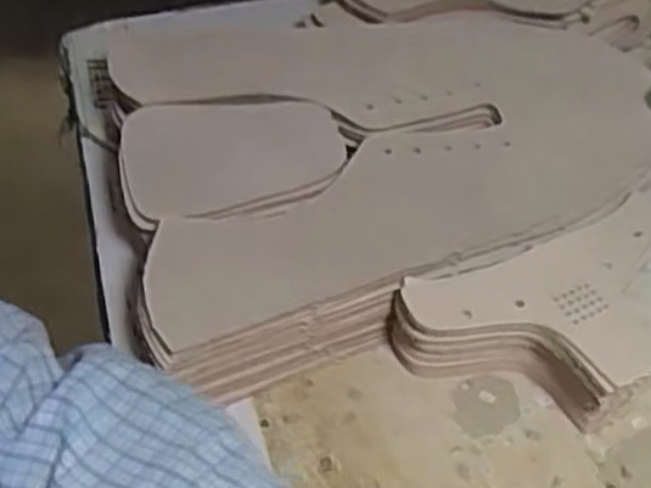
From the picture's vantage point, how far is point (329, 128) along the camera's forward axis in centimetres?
43.2

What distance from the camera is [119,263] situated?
44.3 cm

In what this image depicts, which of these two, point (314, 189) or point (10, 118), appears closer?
point (314, 189)

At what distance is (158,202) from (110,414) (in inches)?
4.74

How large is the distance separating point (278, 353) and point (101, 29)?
11.48 inches

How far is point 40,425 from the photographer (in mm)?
306

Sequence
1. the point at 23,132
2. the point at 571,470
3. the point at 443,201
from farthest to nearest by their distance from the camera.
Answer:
the point at 23,132, the point at 443,201, the point at 571,470

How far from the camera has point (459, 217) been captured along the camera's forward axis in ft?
1.288

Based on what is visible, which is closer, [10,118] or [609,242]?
[609,242]

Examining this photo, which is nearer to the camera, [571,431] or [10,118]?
[571,431]

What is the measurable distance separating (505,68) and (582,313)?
0.166 m

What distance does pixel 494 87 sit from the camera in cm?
45.7

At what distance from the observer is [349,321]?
1.259 ft

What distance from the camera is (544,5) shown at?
515 mm

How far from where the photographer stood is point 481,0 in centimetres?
53.2

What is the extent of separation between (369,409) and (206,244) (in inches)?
4.17

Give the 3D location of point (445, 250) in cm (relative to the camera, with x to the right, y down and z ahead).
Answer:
(5.5, 0.3, 38.0)

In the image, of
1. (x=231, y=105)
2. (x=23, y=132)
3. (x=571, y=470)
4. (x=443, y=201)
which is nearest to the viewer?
(x=571, y=470)

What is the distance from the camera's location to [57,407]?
30.7 centimetres

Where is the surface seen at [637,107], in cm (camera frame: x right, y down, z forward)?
(16.7, -7.2, 44.3)

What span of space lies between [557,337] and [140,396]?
0.571ft

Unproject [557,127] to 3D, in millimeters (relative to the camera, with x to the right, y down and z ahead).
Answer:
(122, -61, 437)

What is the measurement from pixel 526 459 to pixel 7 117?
1.855 meters
